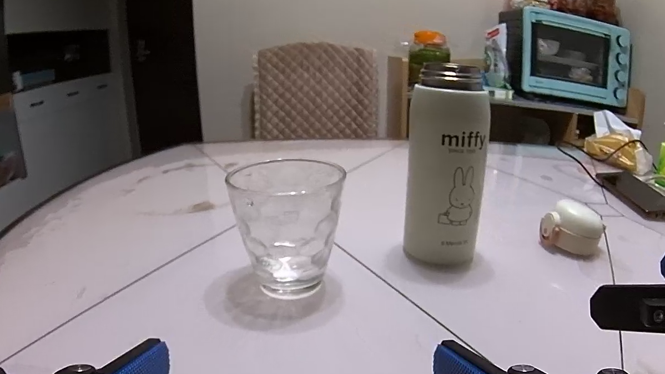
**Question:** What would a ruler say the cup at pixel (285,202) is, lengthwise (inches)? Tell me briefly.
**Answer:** Maybe 4.3 inches.

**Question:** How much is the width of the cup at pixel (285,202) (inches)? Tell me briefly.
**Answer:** Close to 2.7 inches.

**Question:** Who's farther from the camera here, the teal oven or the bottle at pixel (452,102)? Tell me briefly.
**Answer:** The more distant is the teal oven.

